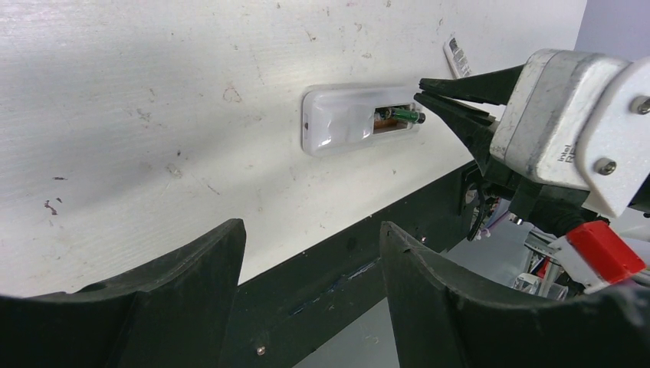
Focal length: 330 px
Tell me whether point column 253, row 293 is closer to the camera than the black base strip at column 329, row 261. Yes.
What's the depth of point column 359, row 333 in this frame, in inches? 16.1 in.
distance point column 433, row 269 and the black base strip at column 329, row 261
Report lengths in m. 0.247 m.
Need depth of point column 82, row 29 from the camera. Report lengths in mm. 154 mm.
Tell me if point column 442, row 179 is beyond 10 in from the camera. Yes.
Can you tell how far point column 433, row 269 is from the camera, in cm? 8.8 cm.
